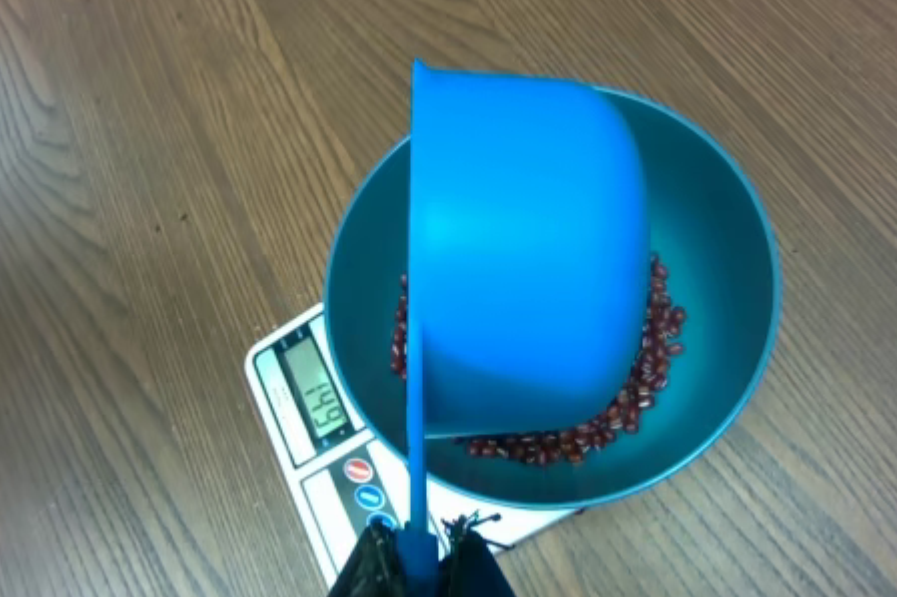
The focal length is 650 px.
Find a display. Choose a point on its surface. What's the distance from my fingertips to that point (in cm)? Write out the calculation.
Where the fingertips would meet: pixel (438, 562), depth ≈ 9.5 cm
Display: pixel (315, 387), depth ≈ 34.0 cm
Forward = object depth − fingertip depth = 34.0 − 9.5 = 24.5 cm
Right of the fingertips ≈ -6.5 cm
Down from the fingertips ≈ -0.1 cm
Straight-line distance = √(forward² + right² + down²) = √(24.5² + (-6.5)² + (-0.1)²) = 25.3 cm
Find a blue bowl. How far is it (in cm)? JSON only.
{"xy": [711, 227], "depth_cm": 26.1}
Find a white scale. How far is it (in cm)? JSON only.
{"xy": [341, 469], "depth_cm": 32.4}
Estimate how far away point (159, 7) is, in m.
0.473
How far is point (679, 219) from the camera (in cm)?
28.0
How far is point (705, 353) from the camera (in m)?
0.264
